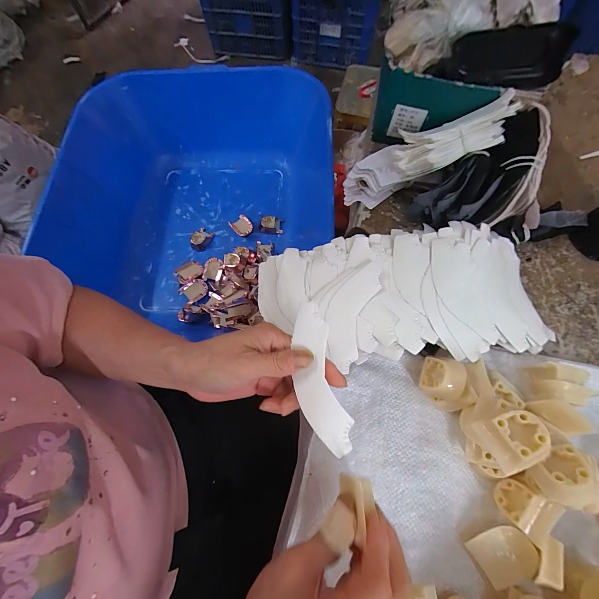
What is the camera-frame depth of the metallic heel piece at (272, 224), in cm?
63.8
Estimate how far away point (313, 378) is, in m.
0.217
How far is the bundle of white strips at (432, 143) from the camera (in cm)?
33.6
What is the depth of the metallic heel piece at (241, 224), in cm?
63.6
